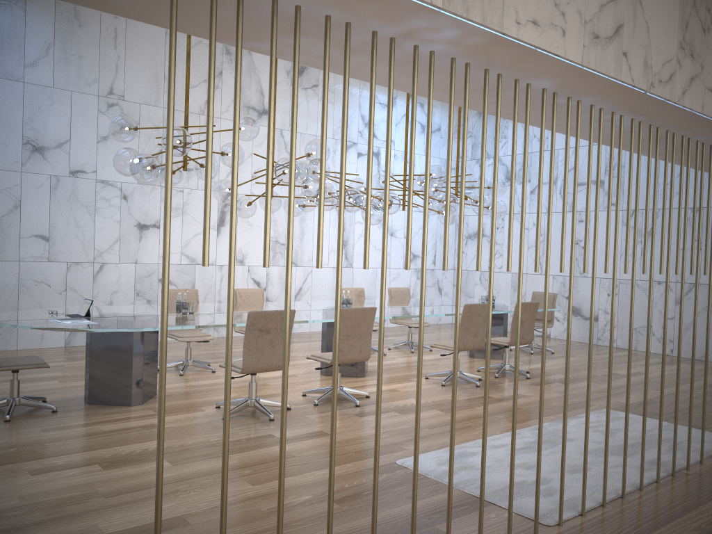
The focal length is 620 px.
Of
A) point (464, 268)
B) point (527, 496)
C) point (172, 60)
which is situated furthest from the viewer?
point (464, 268)

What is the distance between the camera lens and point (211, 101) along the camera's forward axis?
210 centimetres

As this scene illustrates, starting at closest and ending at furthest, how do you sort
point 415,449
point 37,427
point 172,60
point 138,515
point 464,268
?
point 172,60 < point 415,449 < point 138,515 < point 37,427 < point 464,268

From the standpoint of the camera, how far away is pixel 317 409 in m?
6.00

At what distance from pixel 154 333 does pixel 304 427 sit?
1.93 m

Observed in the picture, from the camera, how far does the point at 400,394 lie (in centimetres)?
679

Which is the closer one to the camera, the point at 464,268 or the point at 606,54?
the point at 606,54

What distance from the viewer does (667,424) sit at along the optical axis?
5.89 m

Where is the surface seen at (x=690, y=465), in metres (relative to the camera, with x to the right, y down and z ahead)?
(2.57, 1.52, 4.73)

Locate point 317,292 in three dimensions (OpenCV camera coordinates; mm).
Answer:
(-745, 490, 11897)

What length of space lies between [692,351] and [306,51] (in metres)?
3.60

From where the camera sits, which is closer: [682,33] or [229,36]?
[229,36]

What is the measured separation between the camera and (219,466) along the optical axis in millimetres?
4326

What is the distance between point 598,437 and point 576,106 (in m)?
2.98

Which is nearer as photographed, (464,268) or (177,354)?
(177,354)

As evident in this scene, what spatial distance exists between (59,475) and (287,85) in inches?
341

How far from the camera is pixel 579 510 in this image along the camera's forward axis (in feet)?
12.4

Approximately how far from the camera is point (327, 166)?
23.5 ft

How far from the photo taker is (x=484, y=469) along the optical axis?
310 cm

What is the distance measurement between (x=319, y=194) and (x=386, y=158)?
38cm

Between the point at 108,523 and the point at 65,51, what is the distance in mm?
7697

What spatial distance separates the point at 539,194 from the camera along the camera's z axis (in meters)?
3.31

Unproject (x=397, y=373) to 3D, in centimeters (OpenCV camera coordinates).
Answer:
(54, 138, 803)
